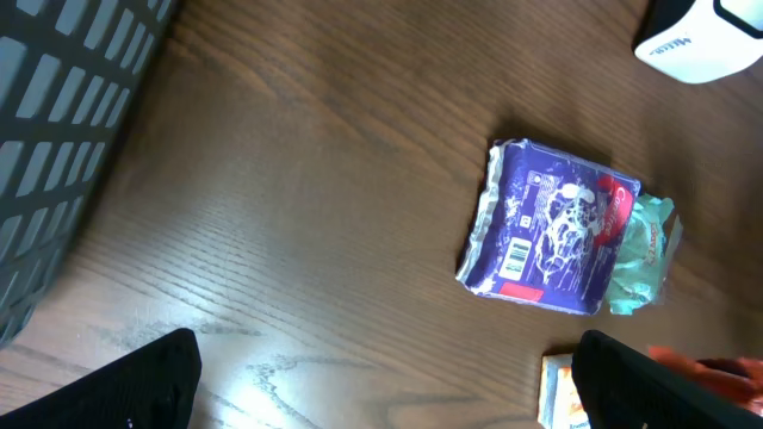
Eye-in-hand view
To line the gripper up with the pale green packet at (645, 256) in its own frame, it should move 23.7 cm to the right and 11.5 cm down.
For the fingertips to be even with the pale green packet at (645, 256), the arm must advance 22.7 cm.
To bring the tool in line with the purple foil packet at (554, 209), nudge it right.
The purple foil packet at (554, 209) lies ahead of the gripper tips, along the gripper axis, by 20.3 cm.
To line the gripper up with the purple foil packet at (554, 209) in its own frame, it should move 13.3 cm to the right and 5.6 cm down.
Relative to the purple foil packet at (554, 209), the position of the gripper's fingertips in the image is lower.
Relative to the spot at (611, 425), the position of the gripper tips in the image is higher.
